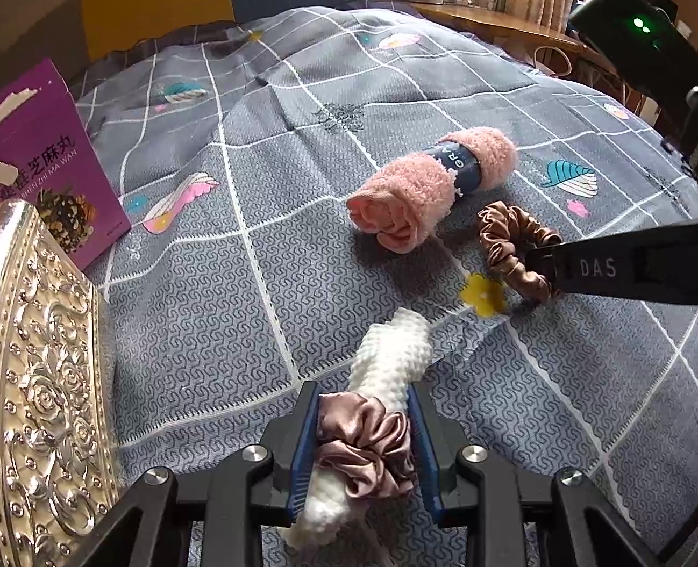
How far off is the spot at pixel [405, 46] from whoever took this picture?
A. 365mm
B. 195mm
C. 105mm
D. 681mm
A
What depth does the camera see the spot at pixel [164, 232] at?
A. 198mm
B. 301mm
A
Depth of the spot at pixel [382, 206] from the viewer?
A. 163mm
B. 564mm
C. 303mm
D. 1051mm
A
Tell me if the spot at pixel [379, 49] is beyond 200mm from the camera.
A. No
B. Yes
B
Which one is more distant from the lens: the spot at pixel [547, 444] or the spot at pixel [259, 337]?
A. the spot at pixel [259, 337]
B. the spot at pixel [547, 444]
A
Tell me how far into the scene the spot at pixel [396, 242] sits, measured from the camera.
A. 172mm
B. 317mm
A
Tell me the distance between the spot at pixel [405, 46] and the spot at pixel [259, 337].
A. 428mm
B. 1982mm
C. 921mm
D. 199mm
A
